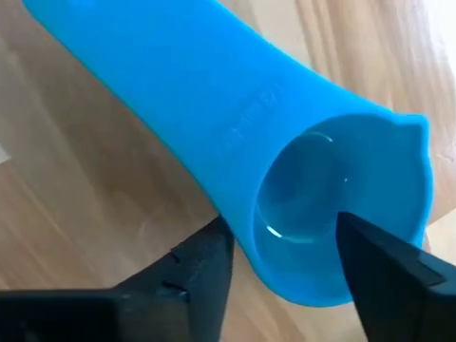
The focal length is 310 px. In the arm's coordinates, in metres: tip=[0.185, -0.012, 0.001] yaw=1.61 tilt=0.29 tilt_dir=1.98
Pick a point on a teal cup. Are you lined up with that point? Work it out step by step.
Teal cup: at (332, 180)
Where the gripper would land: (279, 211)
Gap right in the picture ≈ 0.020 m
Gap up in the picture ≈ 0.012 m
Picture right, in the arm's axes = (cos(yaw), sin(yaw)) = (cos(1.61), sin(1.61)) = (-0.039, 0.999)
Picture up, in the arm's axes = (-sin(yaw), cos(yaw)) = (-0.999, -0.039)
Move = gap right · picture right + gap up · picture up = 0.020 · (-0.039, 0.999) + 0.012 · (-0.999, -0.039) = (-0.013, 0.020) m
Goal = tip + move = (0.185, -0.012) + (-0.013, 0.020) = (0.172, 0.008) m
Length of the move = √((-0.013)² + 0.020²) = 0.024 m
Lined up (within 0.02 m)? 0.024 ≥ 0.02, so no
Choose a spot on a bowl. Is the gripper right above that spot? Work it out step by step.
Bowl: at (312, 190)
Where the gripper would land: (279, 211)
Gap right in the picture ≈ 0.013 m
Gap up in the picture ≈ 0.008 m
Picture right, in the arm's axes = (cos(yaw), sin(yaw)) = (cos(1.61), sin(1.61)) = (-0.039, 0.999)
Picture up, in the arm's axes = (-sin(yaw), cos(yaw)) = (-0.999, -0.039)
Move = gap right · picture right + gap up · picture up = 0.013 · (-0.039, 0.999) + 0.008 · (-0.999, -0.039) = (-0.008, 0.013) m
Goal = tip + move = (0.185, -0.012) + (-0.008, 0.013) = (0.177, 0.001) m
Length of the move = √((-0.008)² + 0.013²) = 0.015 m
Lined up (within 0.02 m)? 0.015 < 0.02, so yes
